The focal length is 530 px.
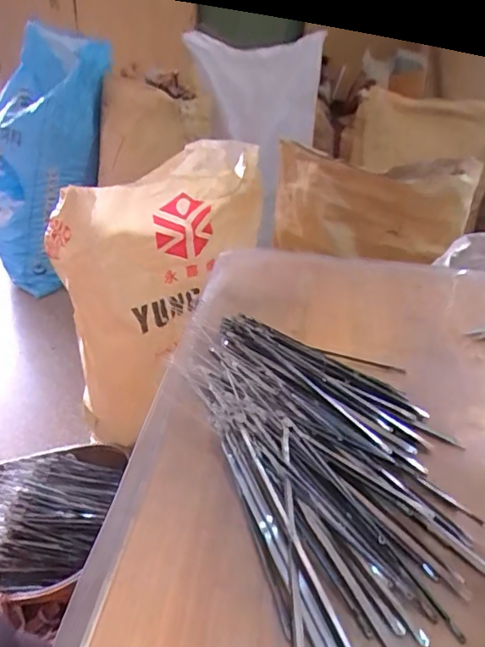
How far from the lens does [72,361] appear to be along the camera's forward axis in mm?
1486

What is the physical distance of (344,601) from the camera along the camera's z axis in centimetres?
27.6

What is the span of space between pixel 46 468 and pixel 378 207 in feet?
2.56

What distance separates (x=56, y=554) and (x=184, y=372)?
0.58 meters

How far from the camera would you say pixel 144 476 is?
34.7 cm

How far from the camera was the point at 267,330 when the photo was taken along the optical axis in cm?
48.0

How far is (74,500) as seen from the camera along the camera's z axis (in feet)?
3.01

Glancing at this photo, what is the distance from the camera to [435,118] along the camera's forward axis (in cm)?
122.0

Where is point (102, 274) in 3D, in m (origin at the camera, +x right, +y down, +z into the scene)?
(-0.223, -0.077, 0.845)

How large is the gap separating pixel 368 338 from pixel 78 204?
498 mm

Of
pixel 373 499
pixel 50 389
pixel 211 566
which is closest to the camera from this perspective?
pixel 211 566

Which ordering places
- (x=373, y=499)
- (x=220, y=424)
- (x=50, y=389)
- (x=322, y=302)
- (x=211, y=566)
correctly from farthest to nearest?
1. (x=50, y=389)
2. (x=322, y=302)
3. (x=220, y=424)
4. (x=373, y=499)
5. (x=211, y=566)

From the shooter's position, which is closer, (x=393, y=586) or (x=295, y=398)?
(x=393, y=586)

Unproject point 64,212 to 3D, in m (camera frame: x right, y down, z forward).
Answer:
(-0.272, -0.170, 0.814)

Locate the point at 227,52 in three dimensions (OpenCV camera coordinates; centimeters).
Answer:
(-4.0, -70.8, 141.1)

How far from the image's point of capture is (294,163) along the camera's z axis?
970mm

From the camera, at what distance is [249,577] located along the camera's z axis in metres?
0.29

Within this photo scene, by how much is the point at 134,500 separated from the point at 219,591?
3.13 inches

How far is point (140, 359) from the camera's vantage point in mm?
896

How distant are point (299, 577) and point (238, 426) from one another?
10.5cm

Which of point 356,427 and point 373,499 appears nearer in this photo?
point 373,499

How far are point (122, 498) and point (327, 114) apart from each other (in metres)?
1.76

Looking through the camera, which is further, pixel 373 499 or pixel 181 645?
pixel 373 499
